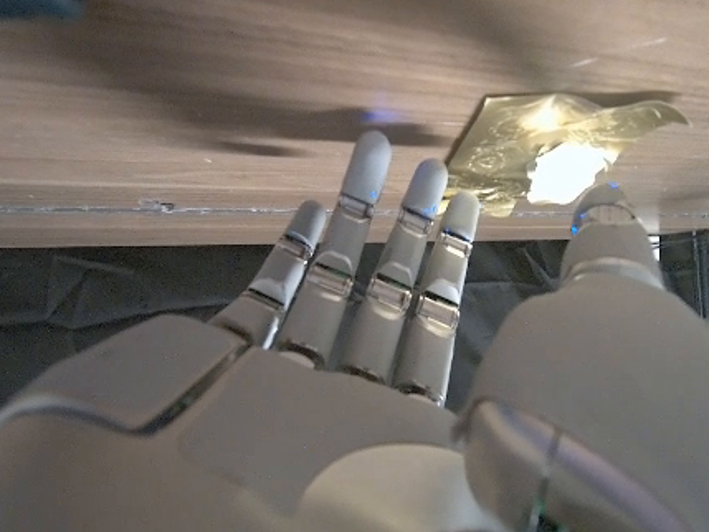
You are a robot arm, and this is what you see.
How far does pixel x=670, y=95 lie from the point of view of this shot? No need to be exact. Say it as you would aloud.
Thirteen centimetres.
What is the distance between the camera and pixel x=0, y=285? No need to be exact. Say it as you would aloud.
Fifty-four centimetres.
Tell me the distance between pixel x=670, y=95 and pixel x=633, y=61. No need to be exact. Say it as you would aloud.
Four centimetres.
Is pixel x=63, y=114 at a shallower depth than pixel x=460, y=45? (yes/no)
No.
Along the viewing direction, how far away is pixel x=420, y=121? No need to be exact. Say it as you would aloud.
Fifteen centimetres.
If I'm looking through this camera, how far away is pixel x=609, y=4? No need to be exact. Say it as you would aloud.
Nine centimetres.
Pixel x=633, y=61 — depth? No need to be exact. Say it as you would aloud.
Eleven centimetres.
